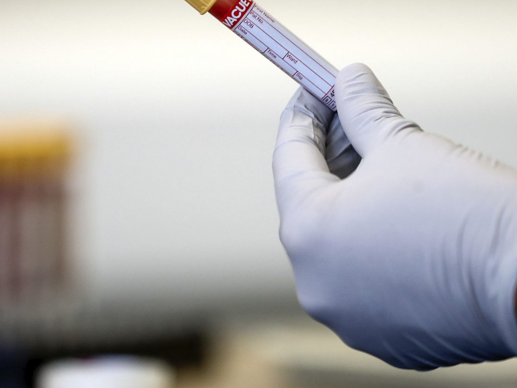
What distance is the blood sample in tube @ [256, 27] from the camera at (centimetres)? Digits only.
37.9
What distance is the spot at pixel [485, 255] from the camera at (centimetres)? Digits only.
32.2
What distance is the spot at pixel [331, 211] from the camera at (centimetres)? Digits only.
34.9
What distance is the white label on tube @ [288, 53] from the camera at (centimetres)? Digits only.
38.2
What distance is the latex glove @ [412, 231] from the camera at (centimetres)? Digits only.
33.6
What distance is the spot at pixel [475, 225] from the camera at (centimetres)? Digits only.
32.6
